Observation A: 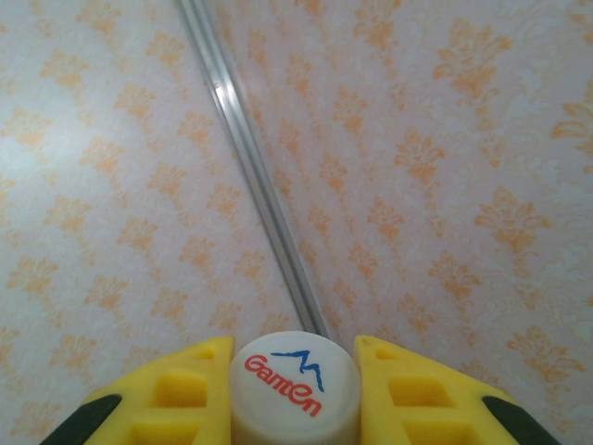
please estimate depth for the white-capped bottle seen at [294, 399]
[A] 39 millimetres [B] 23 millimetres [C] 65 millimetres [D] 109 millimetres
C

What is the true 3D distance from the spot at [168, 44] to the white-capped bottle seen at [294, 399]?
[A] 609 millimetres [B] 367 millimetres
A

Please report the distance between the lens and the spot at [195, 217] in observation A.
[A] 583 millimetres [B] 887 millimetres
A

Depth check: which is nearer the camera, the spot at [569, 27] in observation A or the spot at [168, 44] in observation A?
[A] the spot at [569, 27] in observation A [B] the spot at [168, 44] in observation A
A

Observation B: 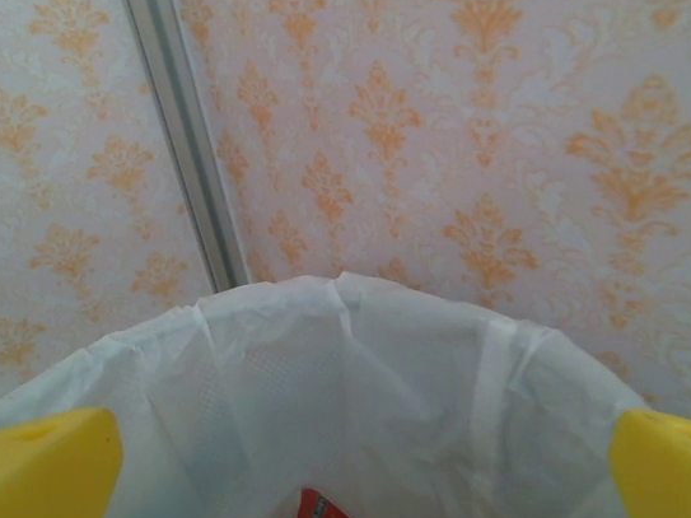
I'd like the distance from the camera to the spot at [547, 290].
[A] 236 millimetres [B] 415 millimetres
A

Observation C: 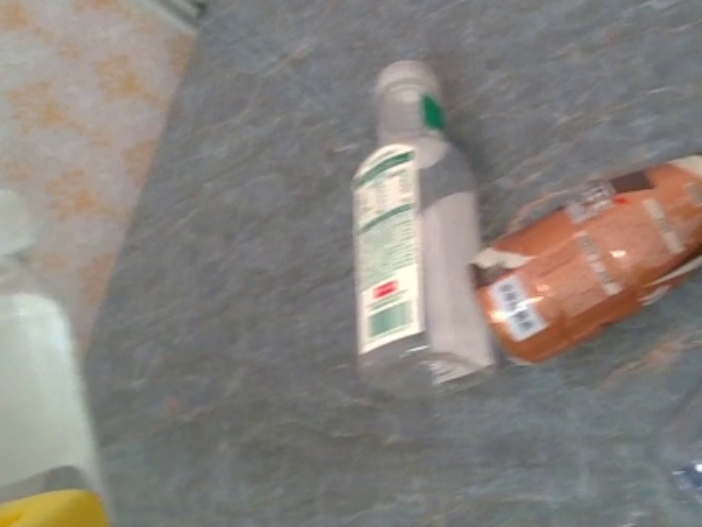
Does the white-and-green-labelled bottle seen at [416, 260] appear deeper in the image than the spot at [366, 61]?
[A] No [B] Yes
A

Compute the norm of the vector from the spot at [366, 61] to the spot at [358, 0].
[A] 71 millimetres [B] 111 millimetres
A

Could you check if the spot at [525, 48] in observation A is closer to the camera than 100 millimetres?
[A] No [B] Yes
A

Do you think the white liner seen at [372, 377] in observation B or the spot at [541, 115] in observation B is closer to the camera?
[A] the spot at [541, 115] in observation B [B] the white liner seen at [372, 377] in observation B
A

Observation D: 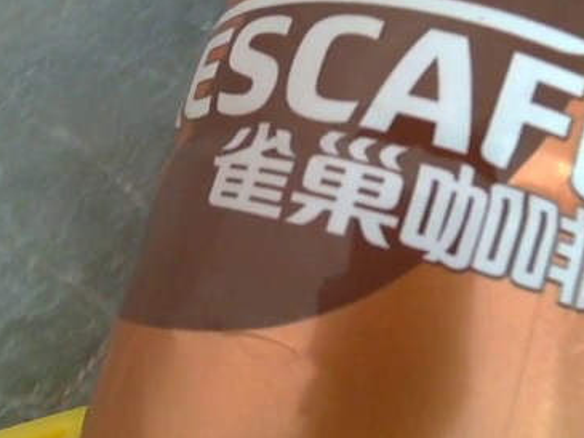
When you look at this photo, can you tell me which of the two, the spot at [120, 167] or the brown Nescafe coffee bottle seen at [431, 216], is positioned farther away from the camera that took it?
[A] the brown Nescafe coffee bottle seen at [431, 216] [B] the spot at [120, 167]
B

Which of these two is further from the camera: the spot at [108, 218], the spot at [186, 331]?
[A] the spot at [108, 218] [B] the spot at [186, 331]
A

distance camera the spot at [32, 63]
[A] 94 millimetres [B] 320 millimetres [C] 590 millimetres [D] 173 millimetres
A

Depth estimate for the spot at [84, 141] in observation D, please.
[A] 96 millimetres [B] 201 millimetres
A

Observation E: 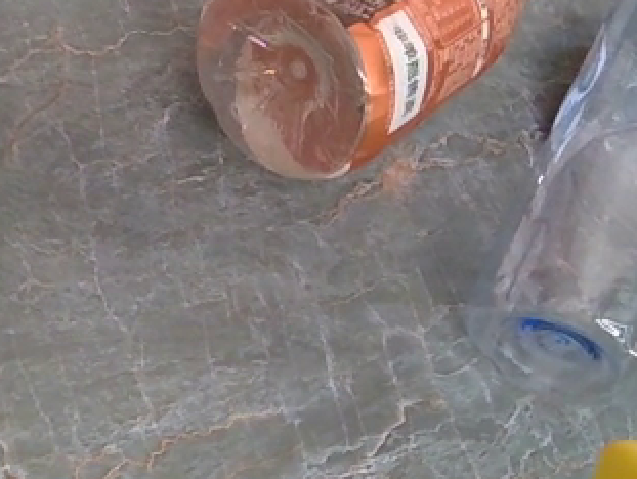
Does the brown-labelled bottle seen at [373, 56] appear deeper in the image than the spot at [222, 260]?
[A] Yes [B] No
B

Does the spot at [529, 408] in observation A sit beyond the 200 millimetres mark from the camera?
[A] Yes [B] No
A

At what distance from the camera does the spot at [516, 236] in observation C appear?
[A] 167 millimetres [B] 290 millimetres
B

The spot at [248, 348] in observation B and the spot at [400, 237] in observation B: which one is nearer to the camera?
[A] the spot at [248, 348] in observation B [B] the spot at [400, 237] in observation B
A

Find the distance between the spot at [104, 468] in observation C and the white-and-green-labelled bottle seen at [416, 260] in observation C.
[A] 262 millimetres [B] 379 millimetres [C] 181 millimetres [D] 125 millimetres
B

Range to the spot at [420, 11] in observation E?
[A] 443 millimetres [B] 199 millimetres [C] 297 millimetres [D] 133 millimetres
B

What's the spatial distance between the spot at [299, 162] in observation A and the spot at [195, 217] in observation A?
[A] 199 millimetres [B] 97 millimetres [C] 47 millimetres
A

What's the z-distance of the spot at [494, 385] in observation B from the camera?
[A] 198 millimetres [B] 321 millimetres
A

